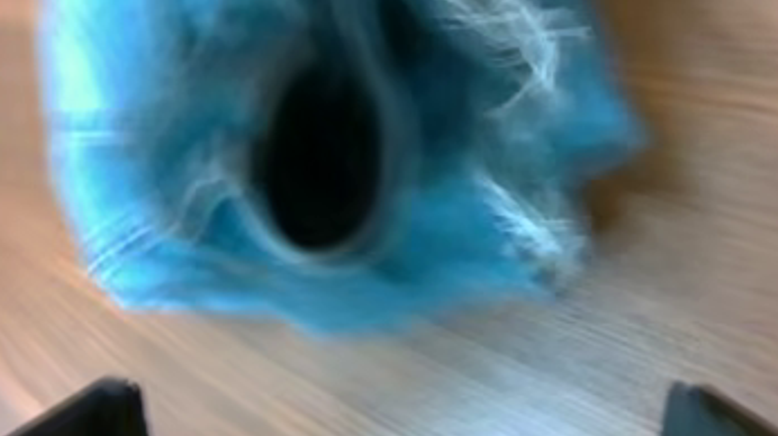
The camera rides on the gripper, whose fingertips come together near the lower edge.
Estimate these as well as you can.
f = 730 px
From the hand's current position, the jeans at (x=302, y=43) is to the left.
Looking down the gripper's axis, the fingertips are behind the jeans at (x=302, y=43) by 4.4 inches.
